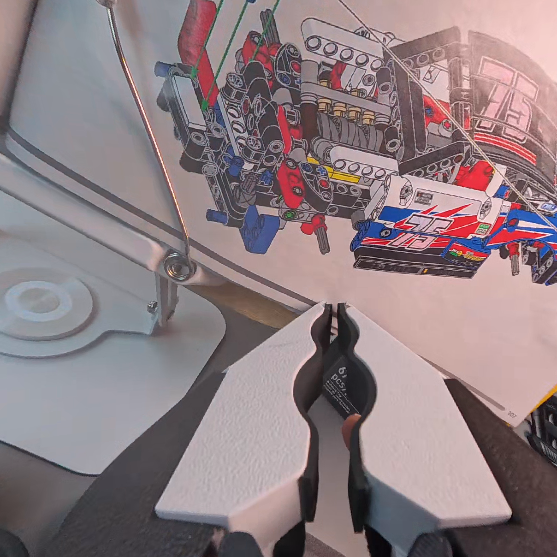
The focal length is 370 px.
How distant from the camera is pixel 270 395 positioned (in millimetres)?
87

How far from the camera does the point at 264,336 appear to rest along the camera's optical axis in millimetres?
352

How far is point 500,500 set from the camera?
5.5 cm

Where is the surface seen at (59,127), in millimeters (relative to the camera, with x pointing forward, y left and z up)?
(130, 62, 42)

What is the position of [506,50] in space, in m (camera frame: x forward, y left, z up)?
(0.125, -0.076, 0.073)

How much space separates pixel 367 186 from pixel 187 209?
60mm

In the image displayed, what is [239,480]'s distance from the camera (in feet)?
0.22

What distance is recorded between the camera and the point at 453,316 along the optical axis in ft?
0.53

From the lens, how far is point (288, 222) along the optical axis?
0.13 metres

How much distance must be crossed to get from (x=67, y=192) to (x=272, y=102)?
0.07m

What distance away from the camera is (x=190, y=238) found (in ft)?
0.44

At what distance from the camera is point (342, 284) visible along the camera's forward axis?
0.473 feet

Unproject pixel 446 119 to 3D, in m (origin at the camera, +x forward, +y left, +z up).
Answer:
(0.129, -0.058, 0.053)

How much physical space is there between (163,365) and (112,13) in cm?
22.0

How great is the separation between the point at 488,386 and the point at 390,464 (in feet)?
0.47

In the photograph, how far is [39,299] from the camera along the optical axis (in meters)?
0.28
